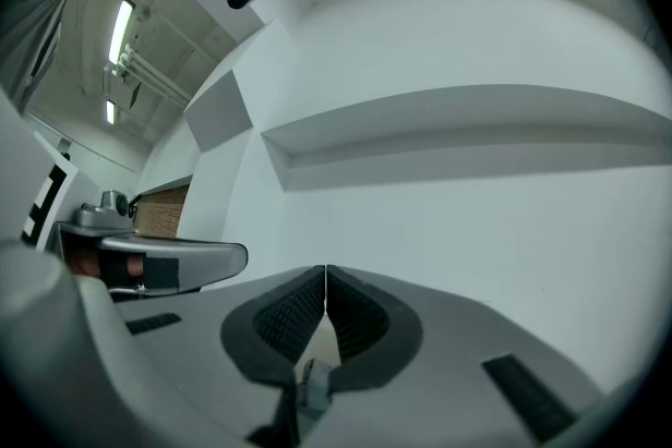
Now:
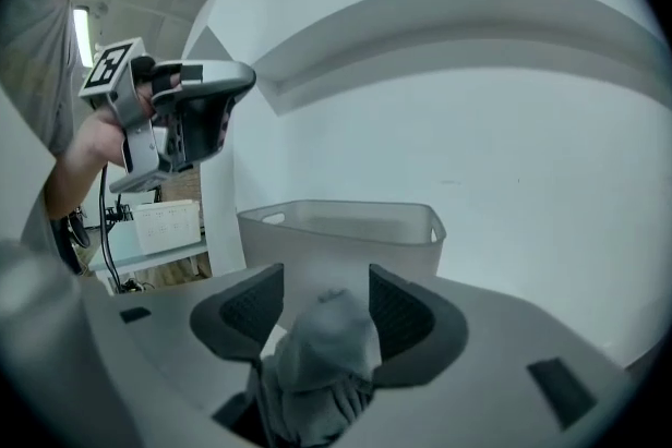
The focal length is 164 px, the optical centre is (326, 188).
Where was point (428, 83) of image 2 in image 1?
[466, 190]
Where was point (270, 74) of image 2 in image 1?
[284, 144]
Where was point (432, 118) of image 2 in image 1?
[470, 231]
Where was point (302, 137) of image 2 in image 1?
[310, 228]
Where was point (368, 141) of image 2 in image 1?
[395, 250]
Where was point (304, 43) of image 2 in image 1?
[335, 121]
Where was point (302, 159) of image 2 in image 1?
[306, 254]
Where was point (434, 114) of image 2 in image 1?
[472, 228]
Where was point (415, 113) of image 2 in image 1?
[451, 225]
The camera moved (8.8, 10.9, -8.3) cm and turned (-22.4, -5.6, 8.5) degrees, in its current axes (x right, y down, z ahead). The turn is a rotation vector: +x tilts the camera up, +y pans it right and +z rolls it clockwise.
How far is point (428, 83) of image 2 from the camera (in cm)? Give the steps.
In image 1: (466, 190)
Lens distortion: too large to triangulate
Estimated depth ~ 34.2 cm
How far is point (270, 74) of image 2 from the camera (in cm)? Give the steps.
In image 1: (284, 144)
Lens distortion: too large to triangulate
Estimated depth ~ 54.6 cm
